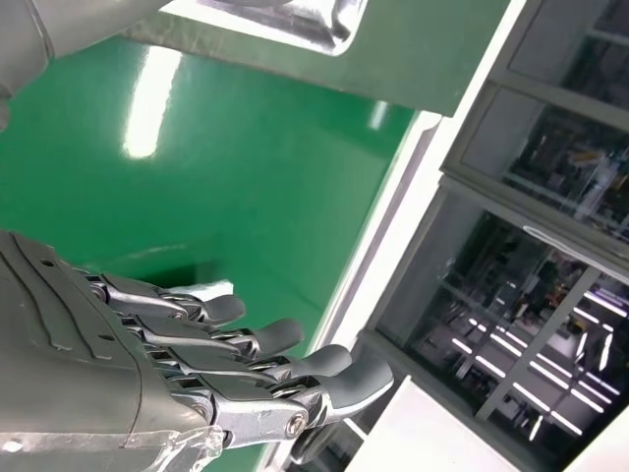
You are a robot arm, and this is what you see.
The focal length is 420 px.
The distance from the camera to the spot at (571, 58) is 2.56 m.
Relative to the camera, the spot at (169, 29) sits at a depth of 0.30 m.
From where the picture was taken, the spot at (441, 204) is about 3.01 m away.
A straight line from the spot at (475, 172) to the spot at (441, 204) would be 0.30 m long.
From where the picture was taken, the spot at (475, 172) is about 2.85 m away.
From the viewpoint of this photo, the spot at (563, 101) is 2.55 m away.
